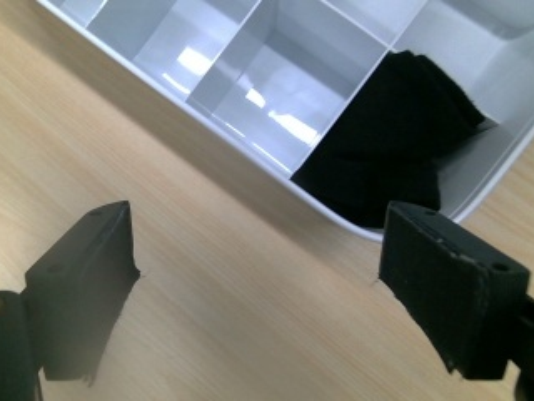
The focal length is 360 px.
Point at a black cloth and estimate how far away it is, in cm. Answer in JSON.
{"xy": [409, 119], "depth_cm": 17.0}
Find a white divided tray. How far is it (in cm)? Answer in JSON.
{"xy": [262, 64], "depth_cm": 22.2}
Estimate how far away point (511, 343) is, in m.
0.066
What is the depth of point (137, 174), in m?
0.230
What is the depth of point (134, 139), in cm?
23.0
